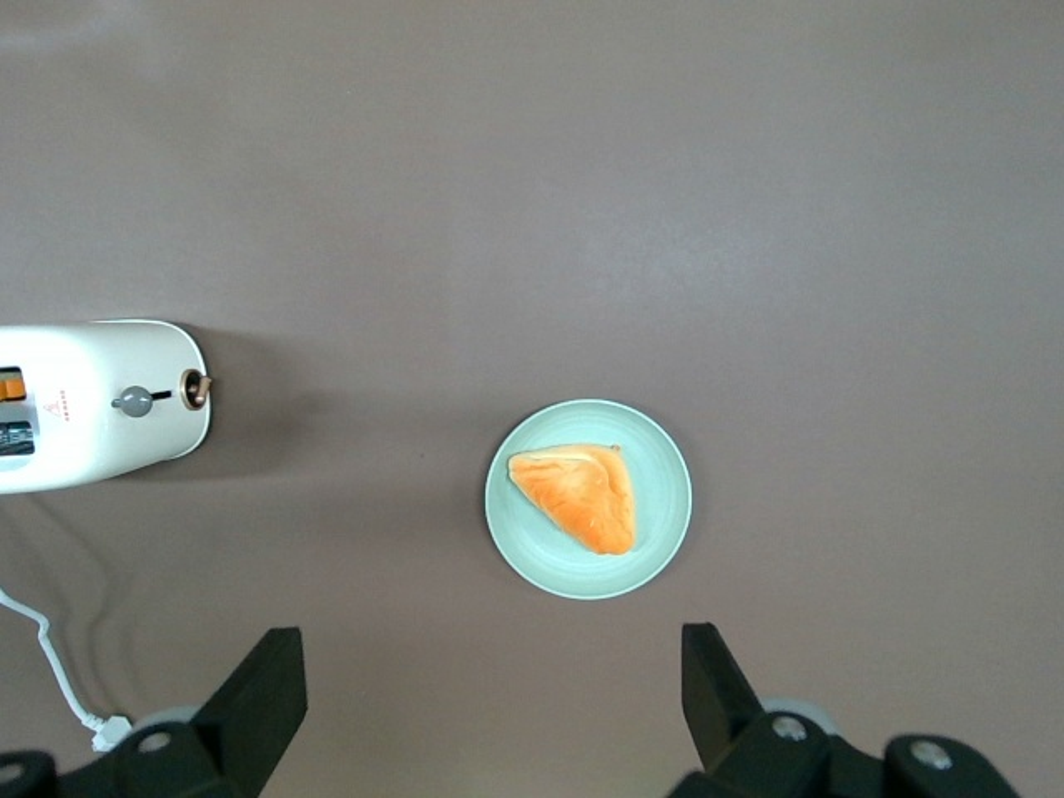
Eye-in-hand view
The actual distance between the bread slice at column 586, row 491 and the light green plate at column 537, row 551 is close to 93 millimeters.
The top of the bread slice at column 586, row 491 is 47 millimeters above the tabletop.
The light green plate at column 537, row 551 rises 16 millimeters from the tabletop.
